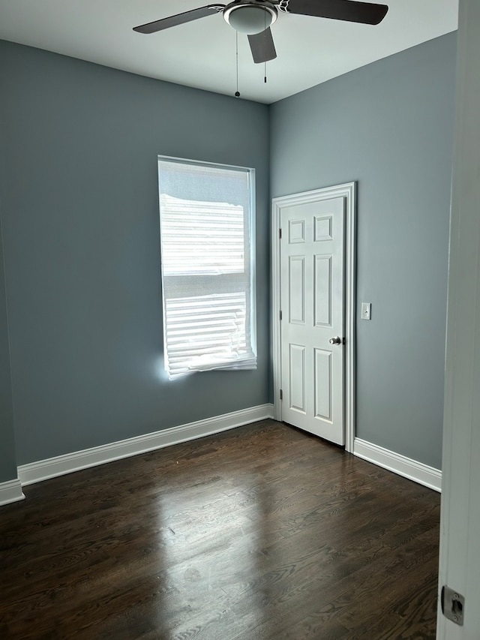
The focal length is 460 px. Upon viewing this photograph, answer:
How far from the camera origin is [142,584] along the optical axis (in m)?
2.24

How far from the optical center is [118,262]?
11.6 ft

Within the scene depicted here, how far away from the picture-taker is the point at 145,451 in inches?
149

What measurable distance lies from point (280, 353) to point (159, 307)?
4.23 ft

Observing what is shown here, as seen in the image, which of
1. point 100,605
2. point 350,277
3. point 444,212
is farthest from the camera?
point 350,277

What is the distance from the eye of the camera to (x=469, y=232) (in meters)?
0.60

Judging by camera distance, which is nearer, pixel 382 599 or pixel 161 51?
pixel 382 599

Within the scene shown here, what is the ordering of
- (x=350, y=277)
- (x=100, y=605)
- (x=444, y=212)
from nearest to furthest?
1. (x=100, y=605)
2. (x=444, y=212)
3. (x=350, y=277)

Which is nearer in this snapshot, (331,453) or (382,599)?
(382,599)

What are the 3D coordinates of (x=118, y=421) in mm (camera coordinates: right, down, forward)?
(-964, 801, 3629)

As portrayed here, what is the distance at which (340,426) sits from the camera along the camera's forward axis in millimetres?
3793

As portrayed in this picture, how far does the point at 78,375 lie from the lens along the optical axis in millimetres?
3408

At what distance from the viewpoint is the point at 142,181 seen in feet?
11.8

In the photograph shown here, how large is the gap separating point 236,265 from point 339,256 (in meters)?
0.98

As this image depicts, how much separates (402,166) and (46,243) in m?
2.54

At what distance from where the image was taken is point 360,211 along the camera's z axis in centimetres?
351

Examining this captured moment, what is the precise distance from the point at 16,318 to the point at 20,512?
1.25m

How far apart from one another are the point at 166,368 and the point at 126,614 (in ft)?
6.60

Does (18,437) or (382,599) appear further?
(18,437)

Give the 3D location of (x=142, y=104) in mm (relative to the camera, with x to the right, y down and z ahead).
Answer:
(-760, -1671, 3562)

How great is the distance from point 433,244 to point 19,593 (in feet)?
10.1

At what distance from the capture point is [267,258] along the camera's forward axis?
4402 mm

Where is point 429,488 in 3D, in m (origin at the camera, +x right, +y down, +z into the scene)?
(1.29, 1.15, 3.14)
